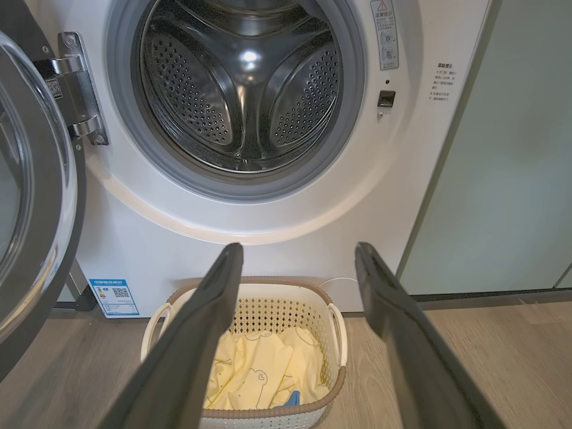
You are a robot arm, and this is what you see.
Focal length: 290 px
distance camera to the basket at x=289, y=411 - 0.38m
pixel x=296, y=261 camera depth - 0.55m
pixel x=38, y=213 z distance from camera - 0.28m
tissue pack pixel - can't see any tissue pack
